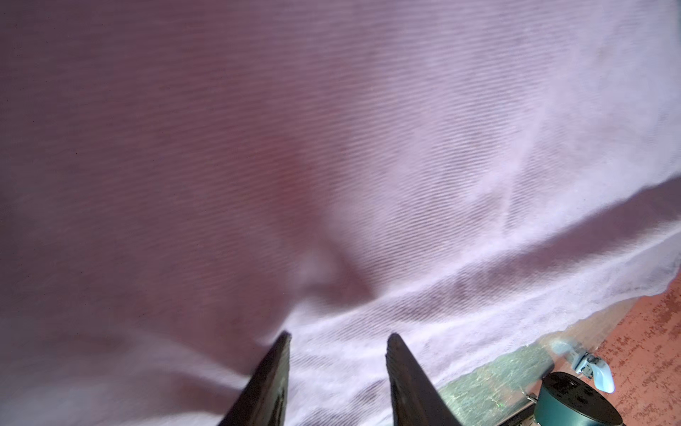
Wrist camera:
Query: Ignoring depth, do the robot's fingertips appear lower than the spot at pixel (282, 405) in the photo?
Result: No.
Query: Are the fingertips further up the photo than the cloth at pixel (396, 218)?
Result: No.
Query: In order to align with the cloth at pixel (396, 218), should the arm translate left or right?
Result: For the cloth at pixel (396, 218), it's right.
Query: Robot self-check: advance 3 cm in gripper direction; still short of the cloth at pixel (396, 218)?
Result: No
